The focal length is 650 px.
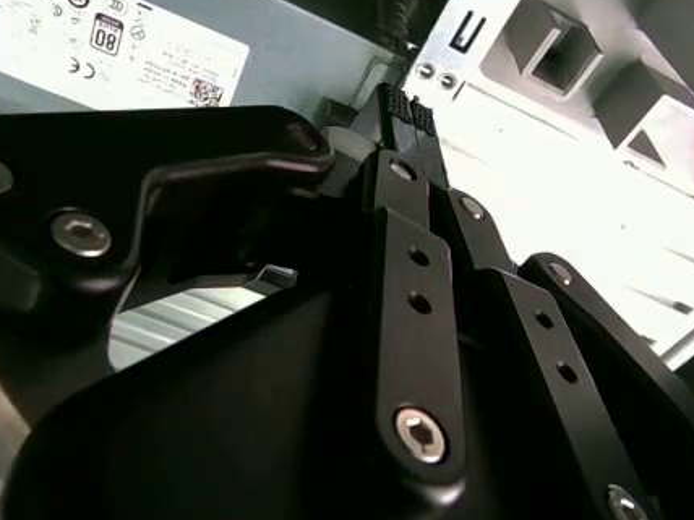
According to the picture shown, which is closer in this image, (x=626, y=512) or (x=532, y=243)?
(x=626, y=512)

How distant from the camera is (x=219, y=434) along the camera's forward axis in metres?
0.067

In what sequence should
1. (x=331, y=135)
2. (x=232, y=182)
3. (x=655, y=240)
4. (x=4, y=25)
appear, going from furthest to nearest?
1. (x=655, y=240)
2. (x=4, y=25)
3. (x=331, y=135)
4. (x=232, y=182)

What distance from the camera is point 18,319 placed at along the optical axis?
2.86 inches

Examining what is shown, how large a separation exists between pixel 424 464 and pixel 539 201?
1.234 ft

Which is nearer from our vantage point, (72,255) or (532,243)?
(72,255)

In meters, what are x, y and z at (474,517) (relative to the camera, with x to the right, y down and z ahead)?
(0.015, 0.030, 0.074)

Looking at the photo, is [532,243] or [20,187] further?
[532,243]

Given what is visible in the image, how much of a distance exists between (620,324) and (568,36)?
0.834 feet

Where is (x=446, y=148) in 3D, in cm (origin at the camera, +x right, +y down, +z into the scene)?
(6.2, -6.9, 39.7)

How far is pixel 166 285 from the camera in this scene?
10.4 cm

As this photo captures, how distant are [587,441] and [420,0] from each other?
206 millimetres

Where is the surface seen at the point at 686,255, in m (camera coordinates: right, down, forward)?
(0.236, -0.003, 0.444)

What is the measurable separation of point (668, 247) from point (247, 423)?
1.431 ft

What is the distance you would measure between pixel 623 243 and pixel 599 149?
0.265ft

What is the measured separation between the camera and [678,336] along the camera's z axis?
490mm

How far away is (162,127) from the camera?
100mm

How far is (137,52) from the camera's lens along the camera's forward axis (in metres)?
0.200

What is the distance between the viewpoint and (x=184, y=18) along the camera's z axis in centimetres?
19.2

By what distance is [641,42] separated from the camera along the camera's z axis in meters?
0.341

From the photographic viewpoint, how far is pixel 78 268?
7.2 cm

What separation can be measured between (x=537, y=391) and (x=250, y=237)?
5.5 cm

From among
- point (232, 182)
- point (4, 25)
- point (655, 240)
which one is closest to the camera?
point (232, 182)
